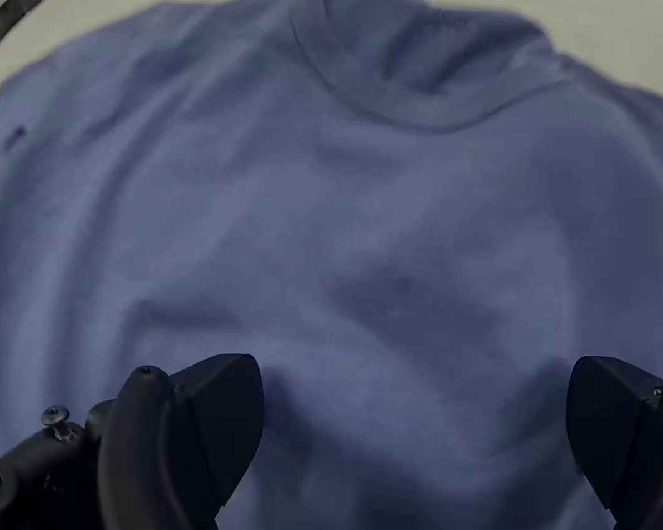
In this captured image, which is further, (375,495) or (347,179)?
(347,179)

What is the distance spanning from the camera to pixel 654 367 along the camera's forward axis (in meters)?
0.110

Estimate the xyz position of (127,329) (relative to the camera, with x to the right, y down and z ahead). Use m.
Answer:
(-0.083, 0.029, 0.130)

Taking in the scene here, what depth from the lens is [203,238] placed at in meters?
0.161

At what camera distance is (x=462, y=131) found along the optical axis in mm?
151

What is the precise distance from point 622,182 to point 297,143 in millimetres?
166

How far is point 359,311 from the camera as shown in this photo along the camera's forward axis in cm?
14.4

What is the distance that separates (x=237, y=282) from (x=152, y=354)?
0.048 m

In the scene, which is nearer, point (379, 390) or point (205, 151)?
point (379, 390)

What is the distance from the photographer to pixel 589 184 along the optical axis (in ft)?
0.439

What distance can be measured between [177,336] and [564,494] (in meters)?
0.166

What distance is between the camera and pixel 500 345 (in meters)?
0.127

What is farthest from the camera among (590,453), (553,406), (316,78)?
(316,78)

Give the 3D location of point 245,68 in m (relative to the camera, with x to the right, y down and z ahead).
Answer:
(-0.055, -0.109, 0.181)

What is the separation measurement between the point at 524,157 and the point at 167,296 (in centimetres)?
16.7

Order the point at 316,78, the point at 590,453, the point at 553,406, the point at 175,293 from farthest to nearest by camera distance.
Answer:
the point at 316,78
the point at 175,293
the point at 553,406
the point at 590,453

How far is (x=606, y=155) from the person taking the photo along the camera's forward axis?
0.432 ft

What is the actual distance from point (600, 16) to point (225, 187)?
0.290 metres

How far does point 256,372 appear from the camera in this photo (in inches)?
5.13

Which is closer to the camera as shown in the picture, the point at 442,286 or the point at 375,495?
the point at 375,495

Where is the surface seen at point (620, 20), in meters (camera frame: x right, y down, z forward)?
(0.217, -0.186, 0.161)

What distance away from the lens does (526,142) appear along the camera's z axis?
0.465ft

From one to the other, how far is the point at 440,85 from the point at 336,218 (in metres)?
0.086
